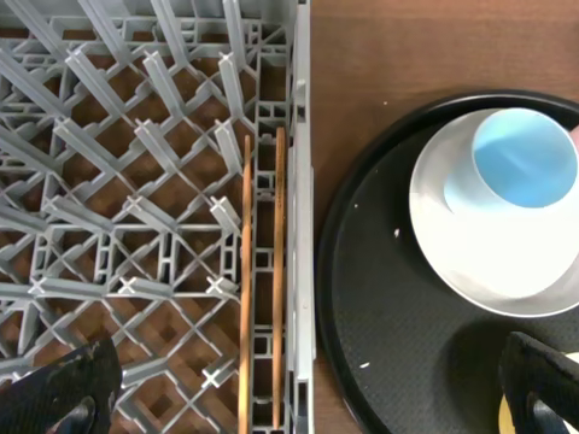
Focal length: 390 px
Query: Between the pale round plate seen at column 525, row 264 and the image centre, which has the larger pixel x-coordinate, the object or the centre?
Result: The object
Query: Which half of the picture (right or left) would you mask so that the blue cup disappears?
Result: Right
